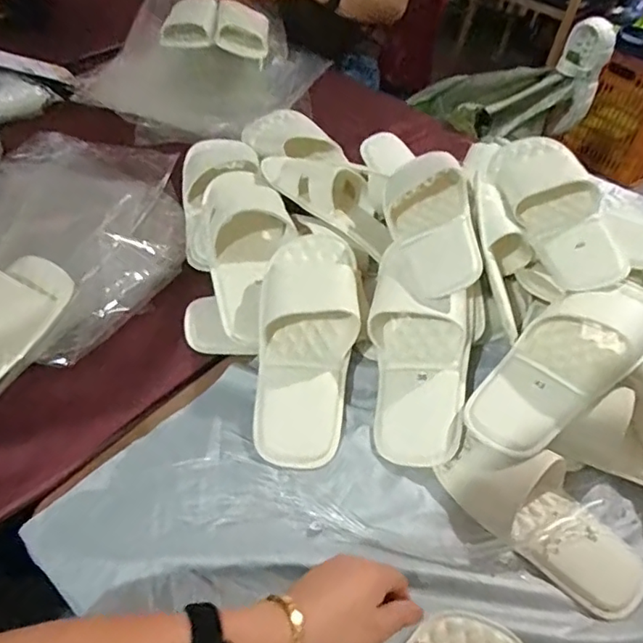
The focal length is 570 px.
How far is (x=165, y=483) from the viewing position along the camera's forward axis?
547mm

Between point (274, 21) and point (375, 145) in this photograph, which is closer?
point (375, 145)

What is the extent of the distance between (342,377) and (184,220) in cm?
35.3

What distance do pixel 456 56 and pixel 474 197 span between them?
6.846ft

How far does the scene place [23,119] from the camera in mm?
893

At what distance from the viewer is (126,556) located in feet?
1.65

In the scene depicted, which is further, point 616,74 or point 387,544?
point 616,74

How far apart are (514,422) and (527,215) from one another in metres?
0.27

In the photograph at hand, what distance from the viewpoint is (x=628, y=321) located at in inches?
23.45

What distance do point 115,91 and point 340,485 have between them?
788 millimetres

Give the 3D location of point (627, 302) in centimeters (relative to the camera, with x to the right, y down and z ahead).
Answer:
(31.7, -1.8, 60.4)

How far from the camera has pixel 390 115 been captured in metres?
1.04

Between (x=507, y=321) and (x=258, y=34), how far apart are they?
29.81 inches

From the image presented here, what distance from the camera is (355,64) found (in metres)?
1.42

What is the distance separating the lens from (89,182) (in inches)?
31.71

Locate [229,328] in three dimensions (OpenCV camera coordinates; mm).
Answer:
(-104, 8, 642)

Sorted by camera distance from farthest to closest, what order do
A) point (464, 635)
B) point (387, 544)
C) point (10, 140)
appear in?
point (10, 140), point (387, 544), point (464, 635)

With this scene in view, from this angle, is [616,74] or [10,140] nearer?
[10,140]

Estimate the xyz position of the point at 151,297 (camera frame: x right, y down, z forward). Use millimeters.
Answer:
(-207, -29, 691)

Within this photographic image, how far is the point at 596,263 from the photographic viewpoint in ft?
2.06

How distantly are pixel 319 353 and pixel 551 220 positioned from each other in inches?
12.50

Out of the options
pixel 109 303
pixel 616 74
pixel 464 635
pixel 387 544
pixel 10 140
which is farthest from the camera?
pixel 616 74

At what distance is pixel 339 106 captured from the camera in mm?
1032
